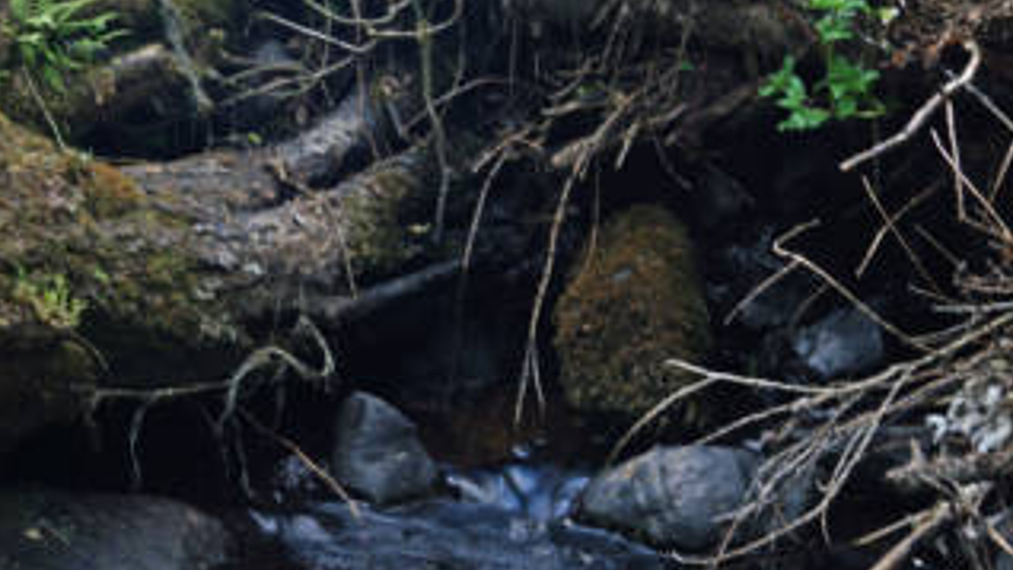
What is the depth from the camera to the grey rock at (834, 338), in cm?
448.8
